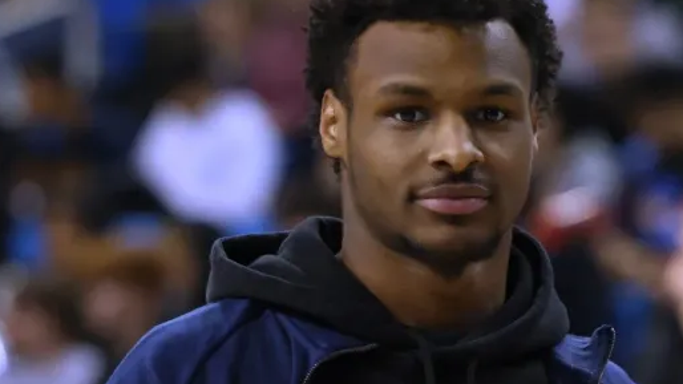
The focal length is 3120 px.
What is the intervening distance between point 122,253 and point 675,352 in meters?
3.22

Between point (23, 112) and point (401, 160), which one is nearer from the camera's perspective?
point (401, 160)

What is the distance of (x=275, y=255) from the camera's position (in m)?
4.70

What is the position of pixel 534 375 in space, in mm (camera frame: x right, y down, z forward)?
(288, 273, 4632)

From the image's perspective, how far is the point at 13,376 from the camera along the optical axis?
1088cm

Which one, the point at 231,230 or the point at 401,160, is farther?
the point at 231,230

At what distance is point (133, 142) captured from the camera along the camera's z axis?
13.3 metres

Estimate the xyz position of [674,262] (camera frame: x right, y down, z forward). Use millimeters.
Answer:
(1026, 217, 9595)

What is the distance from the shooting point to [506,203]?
14.3ft

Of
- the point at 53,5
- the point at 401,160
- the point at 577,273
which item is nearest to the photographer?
the point at 401,160

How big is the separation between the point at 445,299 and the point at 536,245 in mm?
439

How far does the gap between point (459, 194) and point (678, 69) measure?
8802mm

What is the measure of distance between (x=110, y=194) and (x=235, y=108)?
0.78m

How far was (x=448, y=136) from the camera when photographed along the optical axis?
4.24 m

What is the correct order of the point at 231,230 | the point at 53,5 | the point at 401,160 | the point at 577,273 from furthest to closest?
1. the point at 53,5
2. the point at 231,230
3. the point at 577,273
4. the point at 401,160

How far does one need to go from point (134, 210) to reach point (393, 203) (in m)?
8.19

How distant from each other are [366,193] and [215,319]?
0.96 feet

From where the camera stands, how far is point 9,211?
496 inches

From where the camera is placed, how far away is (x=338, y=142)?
4.52 meters

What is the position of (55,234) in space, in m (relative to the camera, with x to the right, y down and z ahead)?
(-1.11, 0.17, 12.13)

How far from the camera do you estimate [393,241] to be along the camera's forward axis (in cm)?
441

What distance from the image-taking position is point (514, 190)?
4.35 meters
